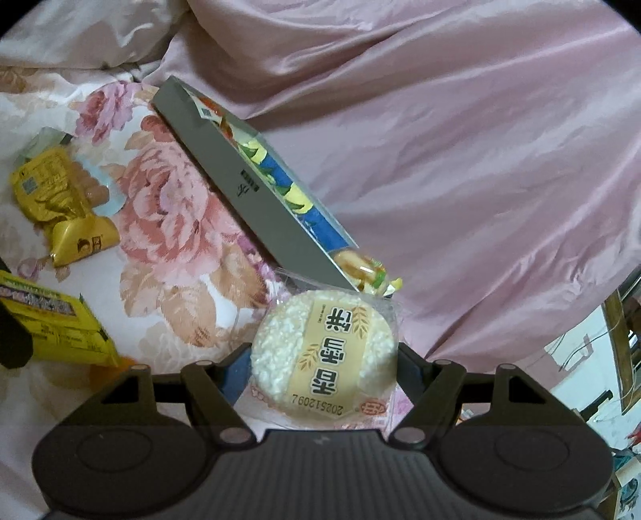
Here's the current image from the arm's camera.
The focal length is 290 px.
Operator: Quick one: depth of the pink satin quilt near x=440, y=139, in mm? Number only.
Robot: 479
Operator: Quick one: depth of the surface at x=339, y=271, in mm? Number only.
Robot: 226
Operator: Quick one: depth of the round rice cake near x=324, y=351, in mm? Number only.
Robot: 128
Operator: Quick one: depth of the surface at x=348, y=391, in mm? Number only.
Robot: 118
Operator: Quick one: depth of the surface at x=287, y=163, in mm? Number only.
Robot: 524
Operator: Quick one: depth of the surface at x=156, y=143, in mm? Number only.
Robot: 242
